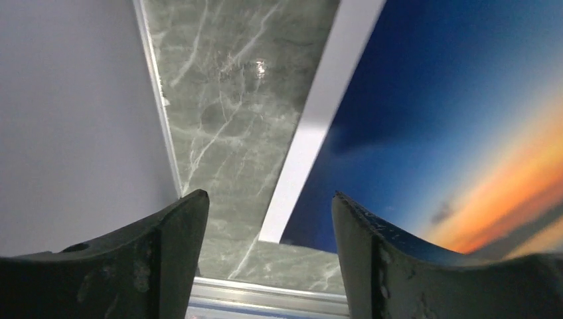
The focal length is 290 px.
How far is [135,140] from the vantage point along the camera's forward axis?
0.17 meters

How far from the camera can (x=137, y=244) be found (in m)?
0.08

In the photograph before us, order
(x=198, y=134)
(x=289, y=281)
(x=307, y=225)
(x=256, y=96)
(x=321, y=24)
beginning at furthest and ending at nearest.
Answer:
(x=289, y=281), (x=307, y=225), (x=198, y=134), (x=256, y=96), (x=321, y=24)

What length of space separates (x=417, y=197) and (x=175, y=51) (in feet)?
0.56

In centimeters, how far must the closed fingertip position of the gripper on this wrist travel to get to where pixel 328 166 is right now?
4.9

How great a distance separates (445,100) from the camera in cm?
14.4

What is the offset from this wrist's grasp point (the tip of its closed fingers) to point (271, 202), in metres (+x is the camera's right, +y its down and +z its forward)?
(0.000, 0.012, 0.057)

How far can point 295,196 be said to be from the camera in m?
0.20

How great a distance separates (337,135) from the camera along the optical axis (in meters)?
0.16

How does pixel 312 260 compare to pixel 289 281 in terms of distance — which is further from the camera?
pixel 289 281

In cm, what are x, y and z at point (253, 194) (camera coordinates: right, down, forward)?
(-1.9, 2.3, 20.4)

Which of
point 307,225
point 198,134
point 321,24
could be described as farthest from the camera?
point 307,225

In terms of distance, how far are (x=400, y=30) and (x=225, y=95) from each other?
0.09 m

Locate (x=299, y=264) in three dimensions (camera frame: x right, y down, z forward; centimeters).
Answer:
(1.7, 9.3, 25.8)

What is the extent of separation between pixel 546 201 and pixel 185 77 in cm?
22.9

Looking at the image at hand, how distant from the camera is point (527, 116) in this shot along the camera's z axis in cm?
14.4

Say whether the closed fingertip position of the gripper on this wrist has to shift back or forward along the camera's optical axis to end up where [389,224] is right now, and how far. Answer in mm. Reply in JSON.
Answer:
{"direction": "back", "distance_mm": 52}

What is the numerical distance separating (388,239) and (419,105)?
9.2cm

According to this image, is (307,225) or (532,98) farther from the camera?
(307,225)

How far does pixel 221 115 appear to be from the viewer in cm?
16.4

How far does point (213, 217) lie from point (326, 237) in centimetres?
9.1

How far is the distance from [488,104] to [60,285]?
17.8 centimetres

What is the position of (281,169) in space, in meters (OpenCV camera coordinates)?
(0.001, 0.005, 0.186)

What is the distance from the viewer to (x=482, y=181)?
173 mm

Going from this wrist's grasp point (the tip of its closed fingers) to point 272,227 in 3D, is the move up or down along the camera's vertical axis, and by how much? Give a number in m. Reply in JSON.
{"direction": "down", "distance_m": 0.034}

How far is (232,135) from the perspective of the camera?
0.565ft
